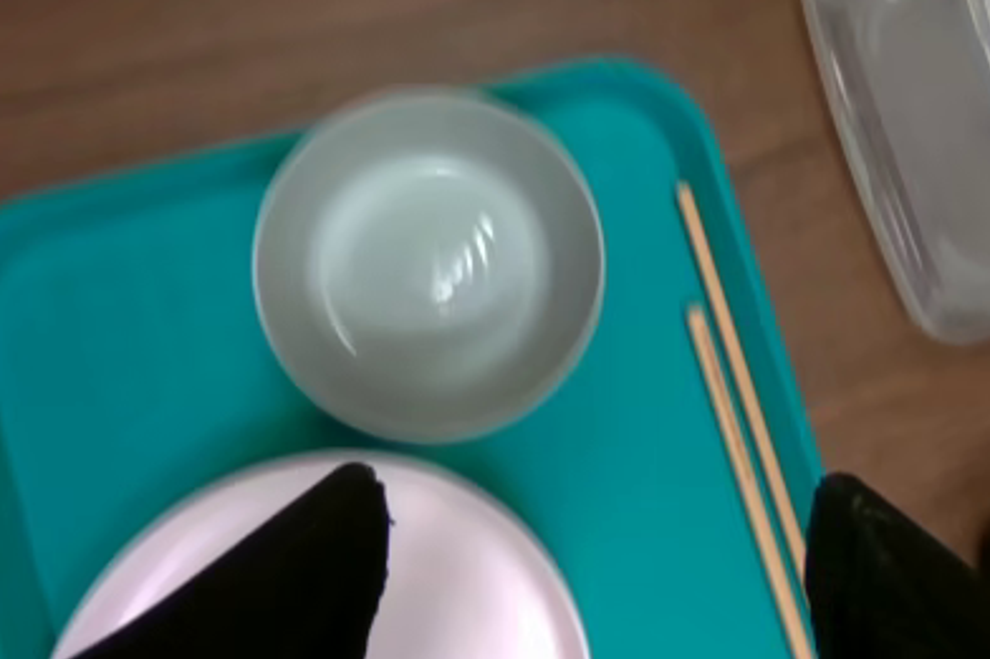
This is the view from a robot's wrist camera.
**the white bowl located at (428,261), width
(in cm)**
11.9 cm

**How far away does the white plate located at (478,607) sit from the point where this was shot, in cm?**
30.7 cm

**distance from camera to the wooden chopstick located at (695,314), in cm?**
34.8 cm

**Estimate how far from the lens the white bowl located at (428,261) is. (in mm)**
326 mm

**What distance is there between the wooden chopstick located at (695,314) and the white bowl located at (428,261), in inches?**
4.5 in

